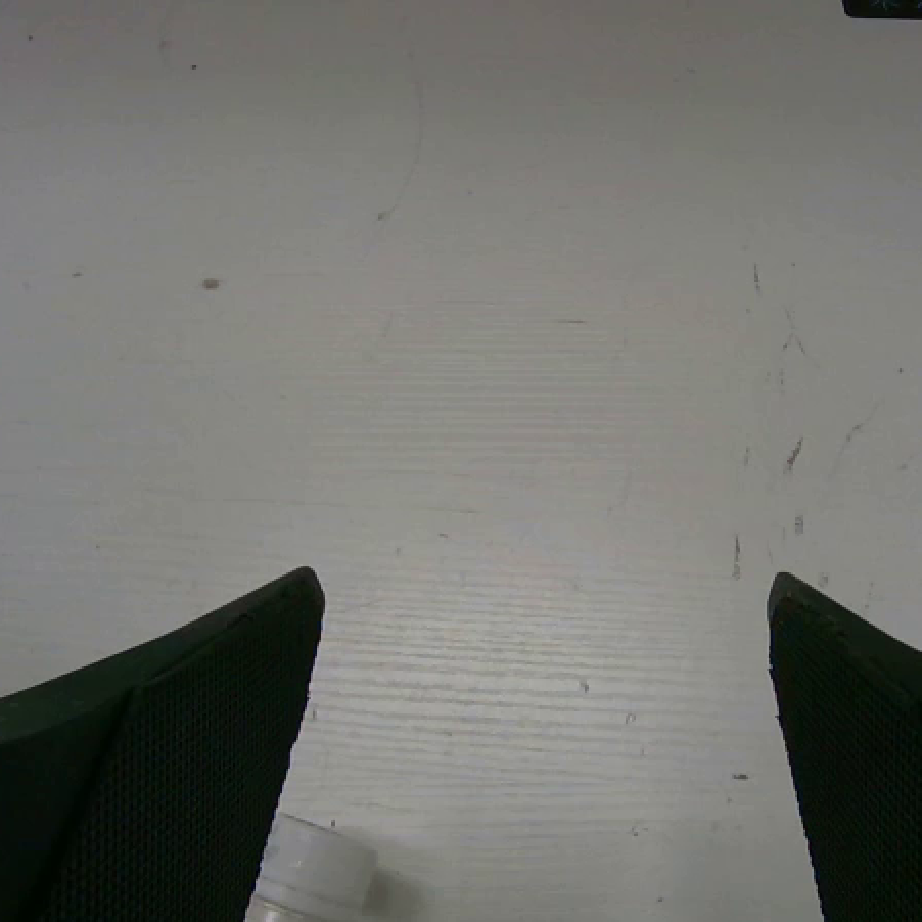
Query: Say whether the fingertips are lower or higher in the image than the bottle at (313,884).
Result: higher
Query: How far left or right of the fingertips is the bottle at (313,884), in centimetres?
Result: 5.1 left
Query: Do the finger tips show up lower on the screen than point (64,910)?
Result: no
